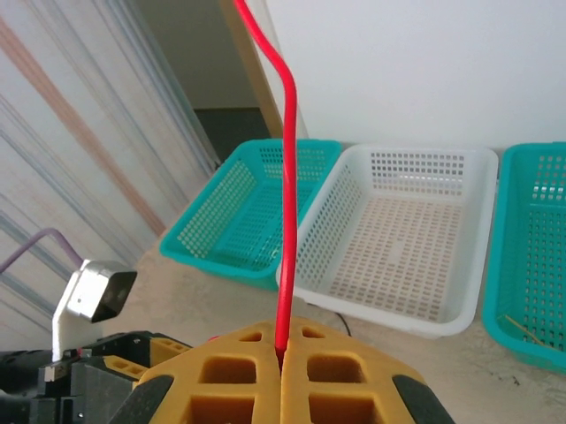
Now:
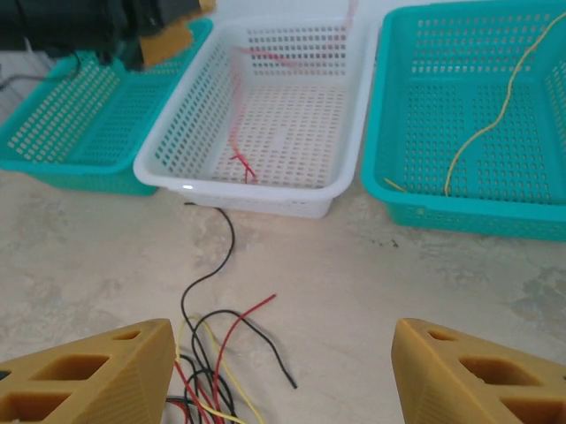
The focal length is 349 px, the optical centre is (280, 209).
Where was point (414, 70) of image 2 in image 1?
[535, 196]
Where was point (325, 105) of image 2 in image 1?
[440, 223]
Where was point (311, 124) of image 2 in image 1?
[427, 242]
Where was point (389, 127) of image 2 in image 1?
[509, 261]
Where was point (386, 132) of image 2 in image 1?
[506, 267]
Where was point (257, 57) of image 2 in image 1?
[378, 175]
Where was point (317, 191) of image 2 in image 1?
[438, 325]
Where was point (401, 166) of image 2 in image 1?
[521, 297]
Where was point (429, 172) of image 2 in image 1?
[553, 308]
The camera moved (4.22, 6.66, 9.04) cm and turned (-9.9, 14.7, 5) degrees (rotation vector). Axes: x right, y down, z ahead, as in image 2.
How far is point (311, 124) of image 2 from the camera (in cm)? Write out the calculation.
Same point in image 1: (427, 242)
Lens distortion: small
Corrected for the turn = (427, 242) rotated by (9.9, -14.7, -5) degrees = (330, 173)
Disparity in y = 173 − 124 = 49 px
Pixels from centre = 173 − 209 = -36 px
Depth = (focal length × move down − pixels from centre × move ahead) ÷ disparity = (349 × 6.66 − (-36) × 9.04) ÷ 49 = (2324.34 − (-325.44)) ÷ 49 = 2649.78 ÷ 49 = 54.1 cm
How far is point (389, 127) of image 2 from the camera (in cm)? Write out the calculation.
Same point in image 1: (509, 261)
Lens distortion: small
Corrected for the turn = (509, 261) rotated by (9.9, -14.7, -5) degrees = (397, 184)
Disparity in y = 184 − 127 = 57 px
Pixels from centre = 184 − 209 = -25 px
Depth = (focal length × move down − pixels from centre × move ahead) ÷ disparity = (349 × 6.66 − (-25) × 9.04) ÷ 57 = (2324.34 − (-226)) ÷ 57 = 2550.34 ÷ 57 = 44.7 cm
